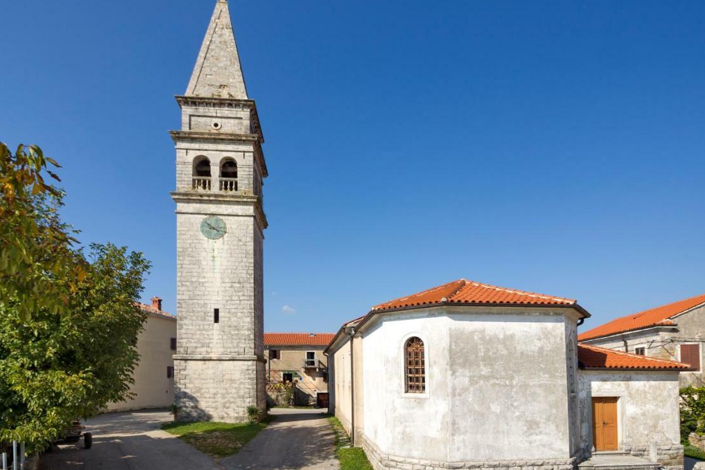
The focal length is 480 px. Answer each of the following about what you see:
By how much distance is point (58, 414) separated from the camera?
41.3 feet

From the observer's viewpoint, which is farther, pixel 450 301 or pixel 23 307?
pixel 450 301

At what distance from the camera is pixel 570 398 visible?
46.2 feet

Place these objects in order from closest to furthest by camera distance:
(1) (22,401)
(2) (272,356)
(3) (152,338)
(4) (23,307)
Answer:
(4) (23,307)
(1) (22,401)
(3) (152,338)
(2) (272,356)

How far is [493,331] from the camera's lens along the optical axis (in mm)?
13508

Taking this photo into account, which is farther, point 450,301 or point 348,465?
point 348,465

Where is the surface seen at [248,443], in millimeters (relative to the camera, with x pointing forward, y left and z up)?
(20886, 4435, -8948)

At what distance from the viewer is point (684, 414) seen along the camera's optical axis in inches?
888

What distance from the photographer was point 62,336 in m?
13.4

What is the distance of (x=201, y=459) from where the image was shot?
17.9m

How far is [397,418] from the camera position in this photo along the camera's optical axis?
1378cm

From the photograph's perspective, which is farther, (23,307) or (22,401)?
(22,401)

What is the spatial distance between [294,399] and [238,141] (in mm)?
25224

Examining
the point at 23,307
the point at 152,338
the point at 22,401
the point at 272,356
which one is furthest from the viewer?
the point at 272,356

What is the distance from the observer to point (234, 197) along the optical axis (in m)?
27.0

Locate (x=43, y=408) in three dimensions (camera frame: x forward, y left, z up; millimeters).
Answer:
(12720, 7983, -4476)

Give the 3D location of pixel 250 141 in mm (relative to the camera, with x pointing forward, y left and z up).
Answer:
(27632, 5796, 5336)

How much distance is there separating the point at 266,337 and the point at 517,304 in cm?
3797

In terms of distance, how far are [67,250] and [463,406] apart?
10.3 m

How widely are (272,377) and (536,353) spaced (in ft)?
117

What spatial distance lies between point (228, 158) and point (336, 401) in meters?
16.3

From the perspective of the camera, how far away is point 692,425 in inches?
882

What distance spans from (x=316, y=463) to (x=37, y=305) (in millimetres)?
13327
